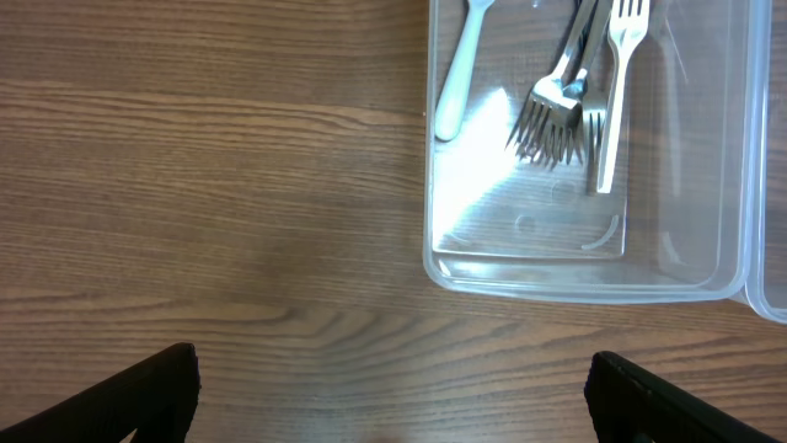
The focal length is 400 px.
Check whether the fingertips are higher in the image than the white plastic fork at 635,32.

no

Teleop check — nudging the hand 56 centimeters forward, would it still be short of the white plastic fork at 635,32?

no

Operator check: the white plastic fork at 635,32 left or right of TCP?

right

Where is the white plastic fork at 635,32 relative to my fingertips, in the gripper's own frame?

right by 18.6 centimeters, up by 7.0 centimeters, forward by 27.1 centimeters

